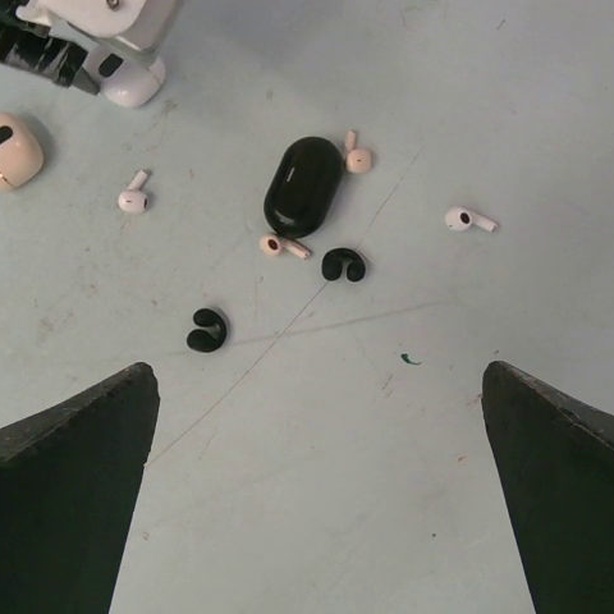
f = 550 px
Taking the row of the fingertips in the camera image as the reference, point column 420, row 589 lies below it.
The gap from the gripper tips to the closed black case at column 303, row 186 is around 21 cm.
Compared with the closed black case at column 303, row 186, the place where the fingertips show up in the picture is lower.
